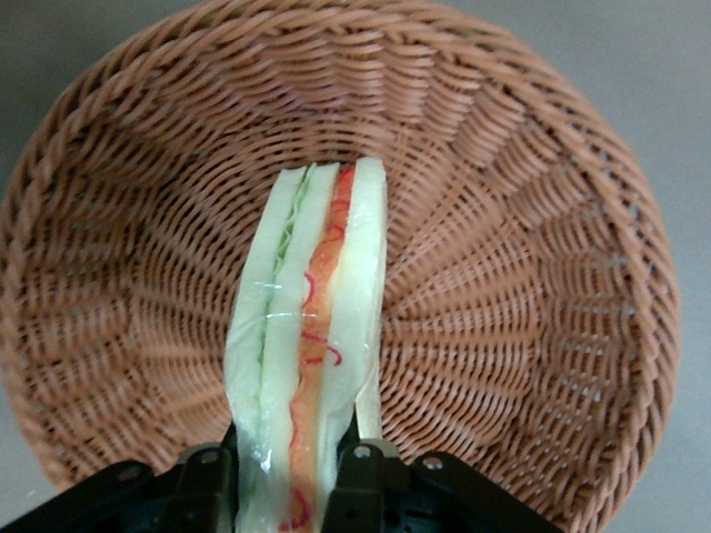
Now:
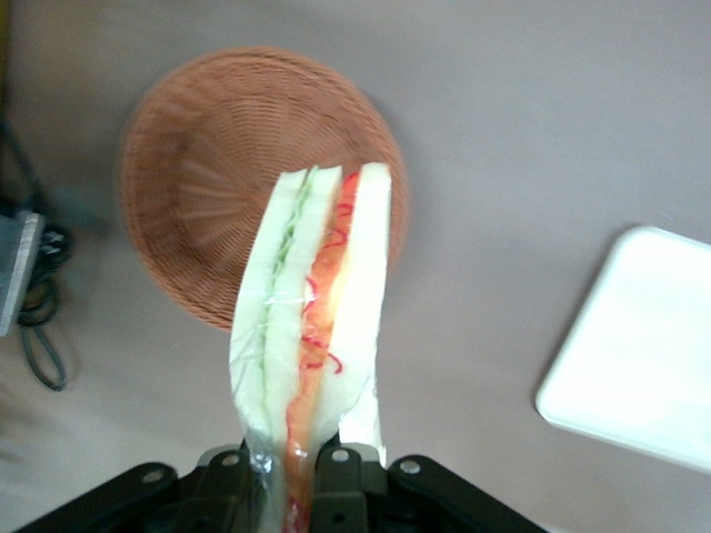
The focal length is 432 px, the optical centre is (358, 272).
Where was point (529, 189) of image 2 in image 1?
out of view
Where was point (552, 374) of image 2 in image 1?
out of view
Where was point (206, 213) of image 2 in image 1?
[188, 304]
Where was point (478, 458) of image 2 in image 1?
out of view
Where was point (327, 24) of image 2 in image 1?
[601, 50]
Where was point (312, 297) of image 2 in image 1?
moved
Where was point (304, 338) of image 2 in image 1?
moved
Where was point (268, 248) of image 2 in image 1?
moved
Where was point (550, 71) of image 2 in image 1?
out of view
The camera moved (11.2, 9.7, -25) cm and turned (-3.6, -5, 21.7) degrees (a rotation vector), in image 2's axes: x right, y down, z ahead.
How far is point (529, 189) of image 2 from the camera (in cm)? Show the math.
Match in image 1: out of view, so can't triangulate
Depth ≈ 47.1 cm
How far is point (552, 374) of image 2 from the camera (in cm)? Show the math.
Match in image 1: out of view, so can't triangulate
Depth ≈ 53.4 cm
